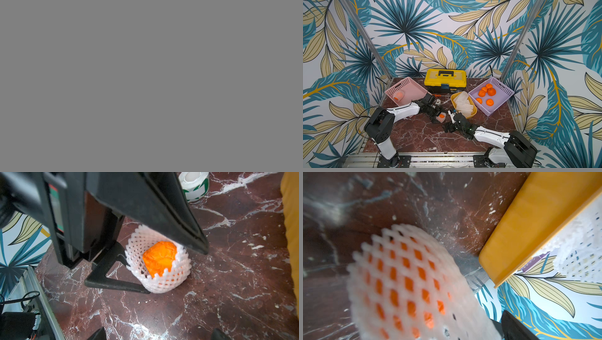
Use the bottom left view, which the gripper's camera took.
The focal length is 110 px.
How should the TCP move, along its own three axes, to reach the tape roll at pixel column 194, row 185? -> right 0.06 m, then up 0.12 m, then forward 0.17 m
